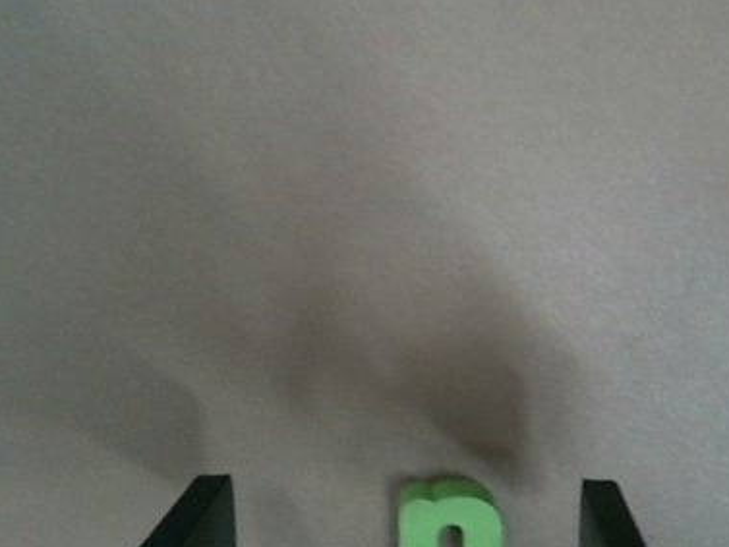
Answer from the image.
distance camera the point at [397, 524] Around 7 inches.
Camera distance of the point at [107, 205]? Around 6 inches.
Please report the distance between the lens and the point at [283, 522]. Around 7 inches.
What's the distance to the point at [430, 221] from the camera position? Around 6 inches.
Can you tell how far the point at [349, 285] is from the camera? Around 6 inches.
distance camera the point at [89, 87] Around 6 inches.
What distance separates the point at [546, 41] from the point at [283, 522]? Around 5 inches.
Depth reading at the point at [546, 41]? Around 6 inches.
